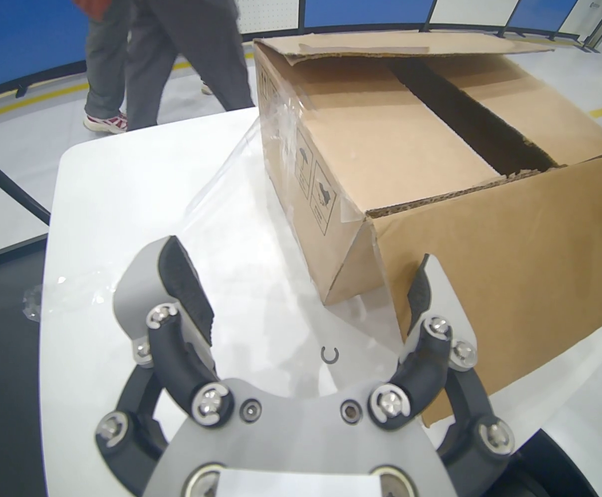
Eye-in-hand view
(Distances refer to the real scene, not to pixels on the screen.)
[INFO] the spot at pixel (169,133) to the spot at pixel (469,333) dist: 476mm
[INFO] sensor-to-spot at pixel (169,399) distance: 212mm
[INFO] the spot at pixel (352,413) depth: 58mm
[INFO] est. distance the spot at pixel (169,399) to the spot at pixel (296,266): 180mm
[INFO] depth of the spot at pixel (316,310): 262mm
